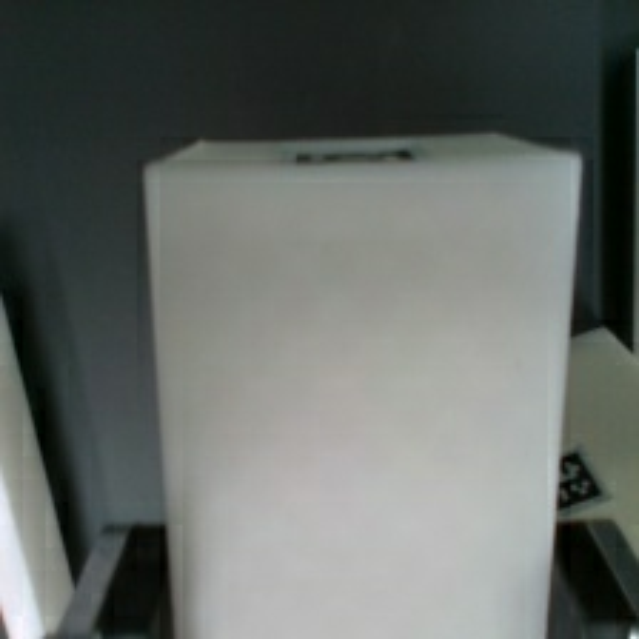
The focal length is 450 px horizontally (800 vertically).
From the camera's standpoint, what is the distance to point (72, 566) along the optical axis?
285mm

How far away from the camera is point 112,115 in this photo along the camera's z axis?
236mm

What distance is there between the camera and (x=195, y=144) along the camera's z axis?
0.240m

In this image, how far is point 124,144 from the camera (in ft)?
0.782

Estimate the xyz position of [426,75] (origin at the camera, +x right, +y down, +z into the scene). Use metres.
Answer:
(0.053, -0.070, 0.236)

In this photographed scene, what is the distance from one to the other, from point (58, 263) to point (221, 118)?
0.102m

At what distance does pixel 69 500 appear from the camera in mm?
276

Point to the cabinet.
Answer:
[343,372]

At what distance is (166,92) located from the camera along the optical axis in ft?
0.768

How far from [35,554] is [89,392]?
0.061 metres

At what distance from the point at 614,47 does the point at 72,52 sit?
0.917ft

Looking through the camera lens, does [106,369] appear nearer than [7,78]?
No

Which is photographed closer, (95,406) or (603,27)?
(603,27)

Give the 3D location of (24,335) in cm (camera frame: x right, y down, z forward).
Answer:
(-17.0, 0.7, 25.6)

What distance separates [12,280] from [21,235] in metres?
0.016

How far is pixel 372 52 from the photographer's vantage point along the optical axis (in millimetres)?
233

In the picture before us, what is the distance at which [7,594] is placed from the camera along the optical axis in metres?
0.252
